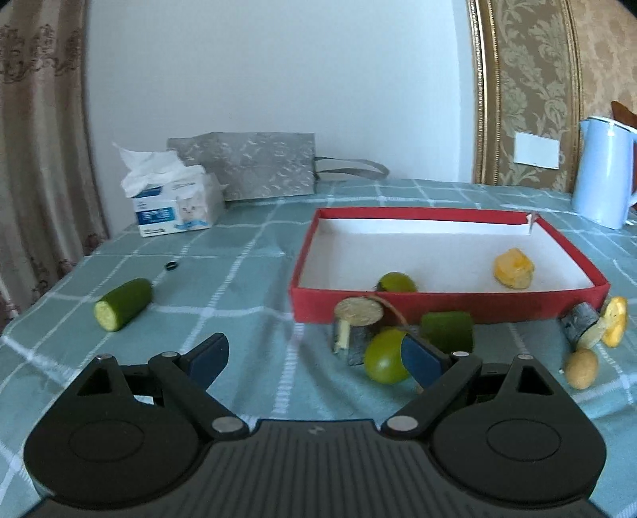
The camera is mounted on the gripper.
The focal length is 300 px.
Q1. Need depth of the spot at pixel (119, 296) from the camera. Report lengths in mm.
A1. Maybe 236 mm.

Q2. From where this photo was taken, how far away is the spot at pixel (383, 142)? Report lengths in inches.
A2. Around 30.2 in.

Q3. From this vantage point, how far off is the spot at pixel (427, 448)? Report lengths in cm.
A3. Around 5.2 cm.

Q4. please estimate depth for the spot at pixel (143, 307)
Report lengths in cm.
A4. It's roughly 26.3 cm from the lens.

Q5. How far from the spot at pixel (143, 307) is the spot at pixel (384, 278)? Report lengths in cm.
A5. Approximately 23.2 cm.

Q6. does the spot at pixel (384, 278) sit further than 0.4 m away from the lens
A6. no

